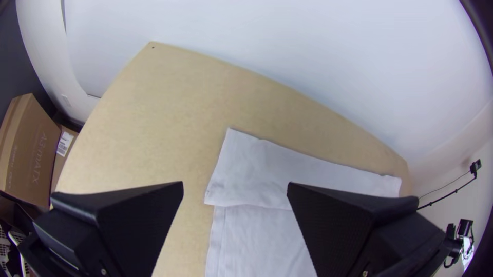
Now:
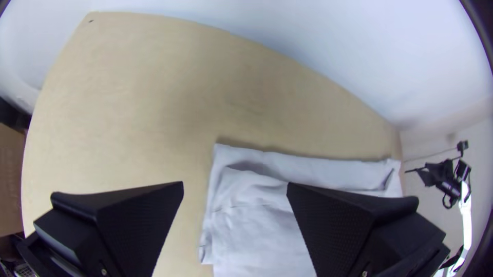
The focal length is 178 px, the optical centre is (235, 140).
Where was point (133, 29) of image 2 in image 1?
[184, 60]
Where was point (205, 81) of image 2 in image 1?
[227, 97]
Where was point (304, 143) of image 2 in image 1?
[295, 145]
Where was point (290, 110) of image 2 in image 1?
[286, 122]
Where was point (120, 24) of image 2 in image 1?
[176, 56]
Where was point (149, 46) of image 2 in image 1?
[194, 72]
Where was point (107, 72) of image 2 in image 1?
[167, 81]
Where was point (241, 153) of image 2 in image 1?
[245, 139]
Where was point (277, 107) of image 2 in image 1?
[275, 119]
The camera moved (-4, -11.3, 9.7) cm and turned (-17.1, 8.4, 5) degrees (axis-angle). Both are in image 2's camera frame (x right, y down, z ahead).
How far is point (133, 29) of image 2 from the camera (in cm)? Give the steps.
Same point in image 1: (184, 60)
Lens distortion: too large to triangulate
Estimated depth ≈ 18.9 cm
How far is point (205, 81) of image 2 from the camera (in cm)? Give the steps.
Same point in image 1: (227, 97)
Lens distortion: small
Without the rotation = (227, 97) rotated by (17.1, -8.4, -5) degrees = (191, 35)
Disparity in y = 35 - 81 = -46 px
Pixels from centre = 35 - 140 = -105 px
Depth = (focal length × move down - pixels from centre × move ahead) / disparity = (178 × (-11.3) - (-105) × 9.7) / (-46) = (-2011.4 - (-1018.5)) / (-46) = -992.9 / (-46) = 21.6 cm
